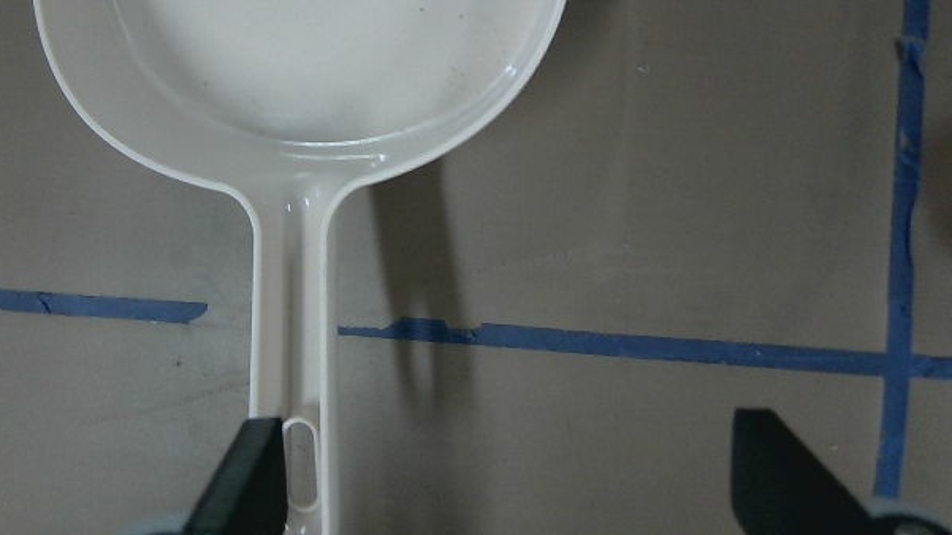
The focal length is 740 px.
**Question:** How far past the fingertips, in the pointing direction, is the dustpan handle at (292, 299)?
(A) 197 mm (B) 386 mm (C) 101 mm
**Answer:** (C)

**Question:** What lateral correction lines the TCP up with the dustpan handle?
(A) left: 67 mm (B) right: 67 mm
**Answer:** (A)

